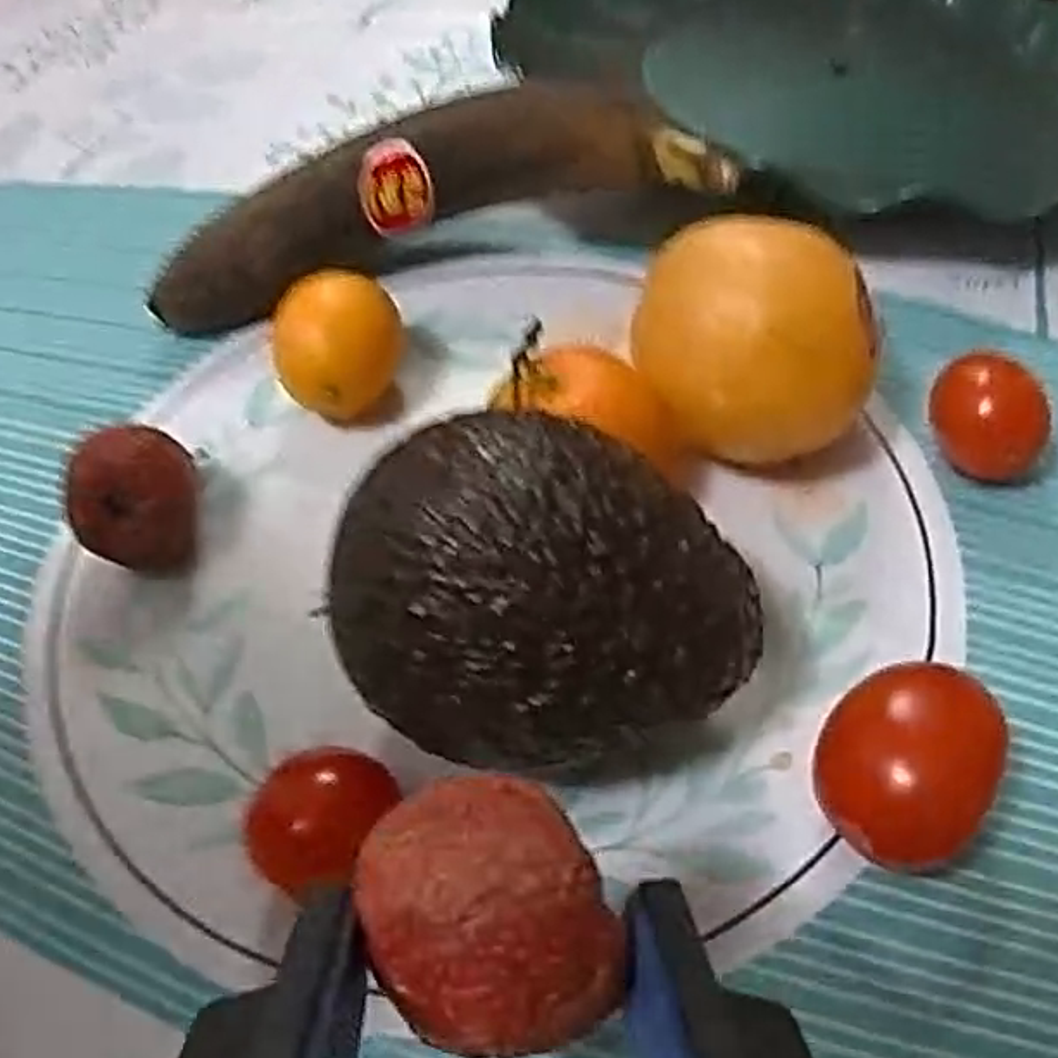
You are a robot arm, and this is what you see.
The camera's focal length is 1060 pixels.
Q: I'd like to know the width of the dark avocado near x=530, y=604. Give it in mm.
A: It's about 62 millimeters across.
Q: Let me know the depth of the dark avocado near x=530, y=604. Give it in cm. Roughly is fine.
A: Looks like 15 centimeters.
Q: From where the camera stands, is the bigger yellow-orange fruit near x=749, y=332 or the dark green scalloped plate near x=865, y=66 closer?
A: It looks like the bigger yellow-orange fruit is nearer.
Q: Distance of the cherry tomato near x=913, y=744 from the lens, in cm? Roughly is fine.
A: I'd say 16 centimeters.
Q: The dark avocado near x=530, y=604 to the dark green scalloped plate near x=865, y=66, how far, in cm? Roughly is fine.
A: Looks like 29 centimeters.
